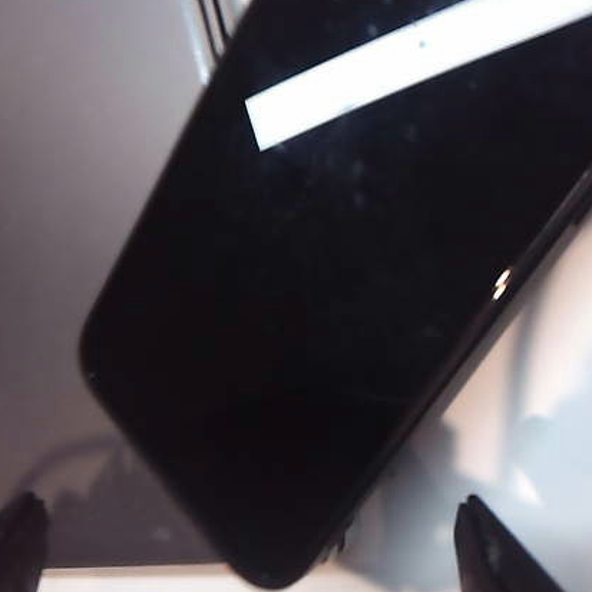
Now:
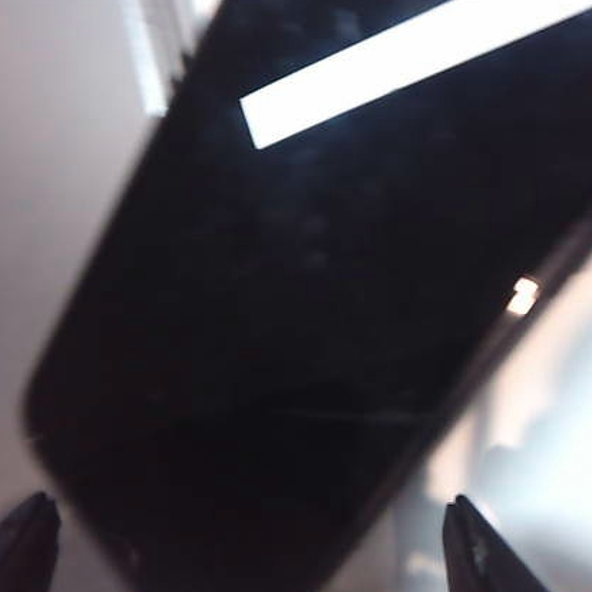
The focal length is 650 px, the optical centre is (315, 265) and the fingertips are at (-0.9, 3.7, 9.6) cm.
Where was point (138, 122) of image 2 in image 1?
[193, 89]
